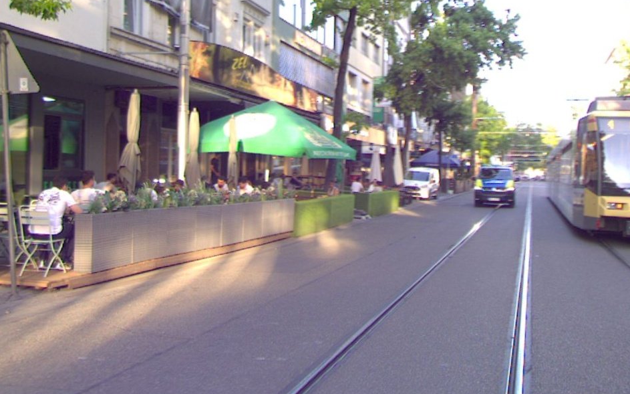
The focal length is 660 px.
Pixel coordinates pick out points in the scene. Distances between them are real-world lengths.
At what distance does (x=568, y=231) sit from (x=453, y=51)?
1645 cm

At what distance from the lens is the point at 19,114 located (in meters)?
15.2

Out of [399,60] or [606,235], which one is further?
[399,60]

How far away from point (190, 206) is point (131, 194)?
4.92 feet

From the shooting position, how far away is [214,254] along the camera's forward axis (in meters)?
11.6

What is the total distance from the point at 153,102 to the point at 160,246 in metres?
10.2

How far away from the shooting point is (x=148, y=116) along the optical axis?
776 inches

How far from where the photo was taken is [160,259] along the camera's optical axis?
10.7 meters

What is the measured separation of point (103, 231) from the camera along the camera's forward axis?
358 inches

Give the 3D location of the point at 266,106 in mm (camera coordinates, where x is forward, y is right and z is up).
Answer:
(18150, -1336, 2425)

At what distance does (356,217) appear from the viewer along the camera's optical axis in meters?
20.1

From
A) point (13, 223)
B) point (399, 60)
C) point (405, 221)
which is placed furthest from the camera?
point (399, 60)

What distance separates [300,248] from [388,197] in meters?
14.6

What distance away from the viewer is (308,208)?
17210 millimetres

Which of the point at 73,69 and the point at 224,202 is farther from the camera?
the point at 73,69

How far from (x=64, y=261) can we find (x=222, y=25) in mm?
16658

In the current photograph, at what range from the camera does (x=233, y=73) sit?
1986cm

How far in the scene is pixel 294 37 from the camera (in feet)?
101

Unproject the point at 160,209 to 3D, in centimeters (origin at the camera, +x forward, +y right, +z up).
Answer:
(1042, -243, -18)

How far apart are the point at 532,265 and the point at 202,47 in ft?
36.8

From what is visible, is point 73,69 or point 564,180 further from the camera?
point 564,180

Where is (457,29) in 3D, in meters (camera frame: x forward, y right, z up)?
(31.82, 7.02, 7.92)

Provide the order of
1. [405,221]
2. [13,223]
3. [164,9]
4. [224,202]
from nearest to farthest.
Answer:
[13,223], [224,202], [405,221], [164,9]
